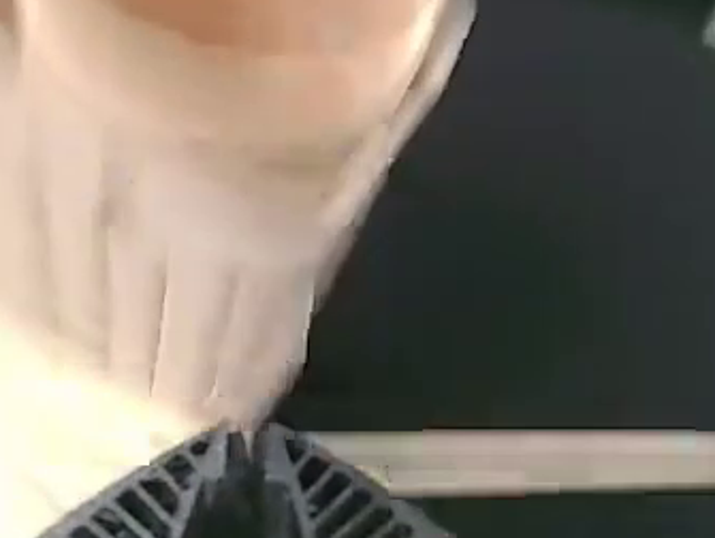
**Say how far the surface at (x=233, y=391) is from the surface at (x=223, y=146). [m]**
0.108 metres

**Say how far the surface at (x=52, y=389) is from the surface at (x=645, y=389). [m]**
0.196 metres

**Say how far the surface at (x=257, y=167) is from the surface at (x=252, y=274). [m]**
0.034 metres

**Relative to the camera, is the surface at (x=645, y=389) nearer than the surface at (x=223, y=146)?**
no

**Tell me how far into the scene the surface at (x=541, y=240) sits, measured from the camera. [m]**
0.353 metres

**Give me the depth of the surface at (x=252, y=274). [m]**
0.204 metres

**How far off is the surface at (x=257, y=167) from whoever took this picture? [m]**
0.177 metres

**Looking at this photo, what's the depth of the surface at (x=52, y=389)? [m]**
0.285 metres

